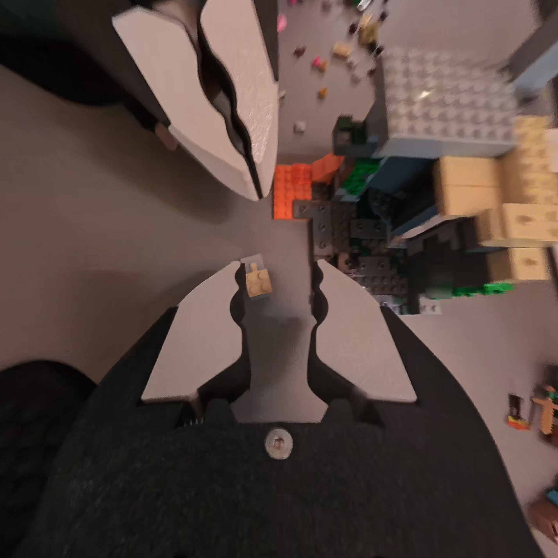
Question: Tell me the distance from the camera to the point at [184, 73]. Answer in centimetres. Leave out the unit.
Answer: 10.9

Question: Tell me how far into the scene the point at [119, 356] sits, measured from the camera. Answer in centimetres. Leave out the unit.
Answer: 17.4

Question: I need to know which of the point at [14, 367] and the point at [422, 89] is farther from the camera.
Answer: point at [14, 367]

Question: Give the range difference of the point at [400, 219] relative to the point at [529, 135]. Answer in centimetres. Leave out the unit.
Answer: 7.3

Question: Let me know whether the point at [398, 340] is farther from the camera than 5 centimetres.
Answer: yes

Question: What's the spatial distance between the point at [422, 89] and the point at [529, 135]? Answer in centimetres. Leave out the unit.
Answer: 5.6

Question: What is the distance between the point at [14, 367] and the point at [184, 73], measured point to point? Answer in centimetres. Leave out the unit.
Answer: 21.1

